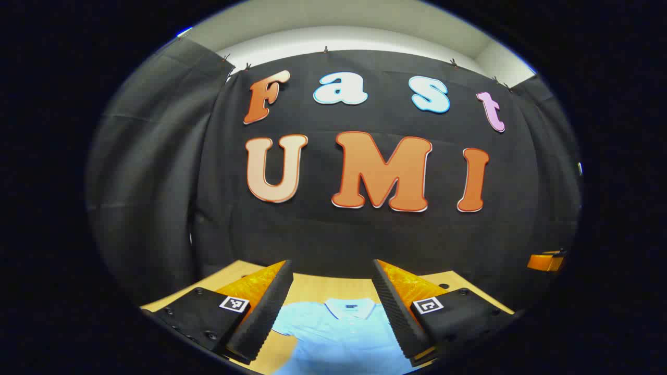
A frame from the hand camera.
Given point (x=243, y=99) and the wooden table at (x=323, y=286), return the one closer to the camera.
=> wooden table at (x=323, y=286)
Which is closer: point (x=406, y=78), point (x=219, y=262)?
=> point (x=406, y=78)
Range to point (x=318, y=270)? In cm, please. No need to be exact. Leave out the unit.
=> 68
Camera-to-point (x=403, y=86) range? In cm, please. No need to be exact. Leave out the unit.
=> 55
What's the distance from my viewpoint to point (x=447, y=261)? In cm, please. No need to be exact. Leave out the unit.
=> 59
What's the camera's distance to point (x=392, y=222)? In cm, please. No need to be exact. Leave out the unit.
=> 62
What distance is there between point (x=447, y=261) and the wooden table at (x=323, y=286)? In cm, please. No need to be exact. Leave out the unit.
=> 59
